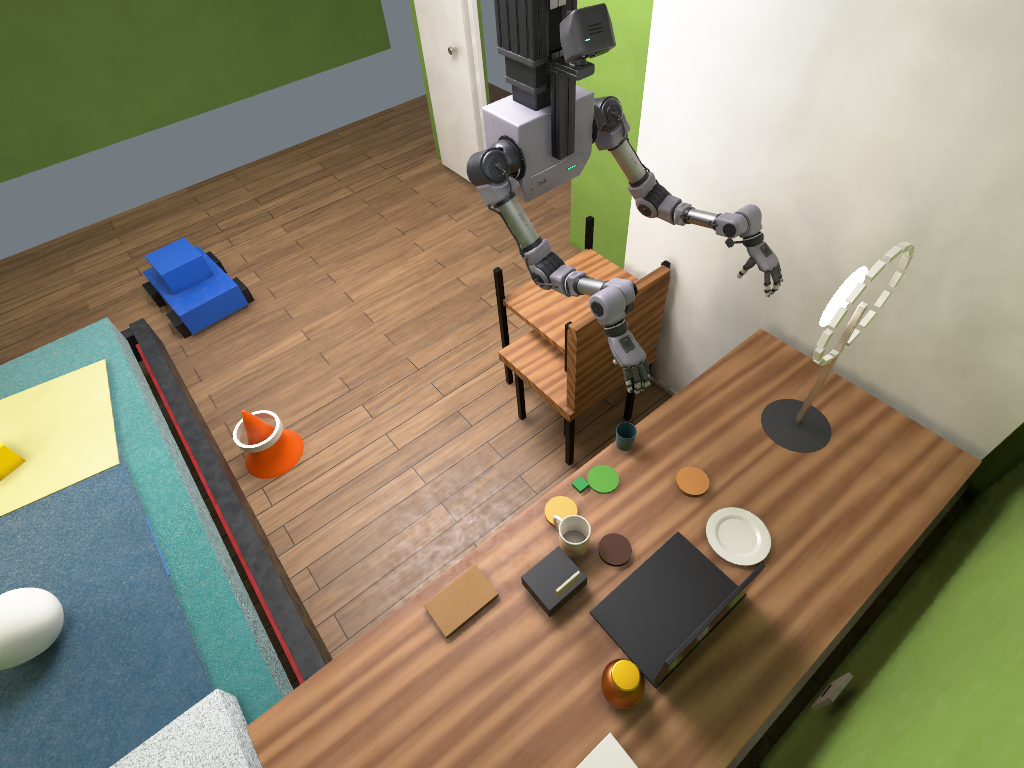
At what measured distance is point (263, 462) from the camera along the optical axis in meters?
2.714

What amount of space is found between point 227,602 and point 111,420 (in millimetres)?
1114

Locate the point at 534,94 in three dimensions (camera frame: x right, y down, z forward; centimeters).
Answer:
(6.0, -77.8, 147.9)

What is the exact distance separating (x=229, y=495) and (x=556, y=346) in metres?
1.542

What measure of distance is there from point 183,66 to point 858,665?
22.083 ft

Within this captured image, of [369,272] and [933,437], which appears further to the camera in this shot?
[369,272]

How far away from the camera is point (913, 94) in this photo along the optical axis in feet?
4.592

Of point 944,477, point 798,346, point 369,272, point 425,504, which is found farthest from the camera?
point 369,272

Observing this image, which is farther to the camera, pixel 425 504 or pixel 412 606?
pixel 425 504

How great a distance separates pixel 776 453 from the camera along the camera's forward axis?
1780mm

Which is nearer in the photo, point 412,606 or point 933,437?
point 412,606

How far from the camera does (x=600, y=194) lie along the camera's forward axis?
3268 mm

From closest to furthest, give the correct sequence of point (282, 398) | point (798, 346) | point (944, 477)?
point (944, 477)
point (798, 346)
point (282, 398)

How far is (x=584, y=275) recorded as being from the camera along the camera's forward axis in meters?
1.606

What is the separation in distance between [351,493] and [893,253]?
230.5 cm

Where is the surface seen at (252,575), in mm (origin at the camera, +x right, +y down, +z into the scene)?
(-1003, 740, 2128)

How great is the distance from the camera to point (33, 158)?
4.937 meters

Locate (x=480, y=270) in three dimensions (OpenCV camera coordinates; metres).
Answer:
(-0.210, -0.755, 3.661)

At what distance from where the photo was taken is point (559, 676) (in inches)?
55.48

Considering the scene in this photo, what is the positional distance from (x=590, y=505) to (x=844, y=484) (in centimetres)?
78.4

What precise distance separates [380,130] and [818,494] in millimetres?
4800

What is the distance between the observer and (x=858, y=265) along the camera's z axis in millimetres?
1746

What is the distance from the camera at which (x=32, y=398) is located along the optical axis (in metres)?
2.531
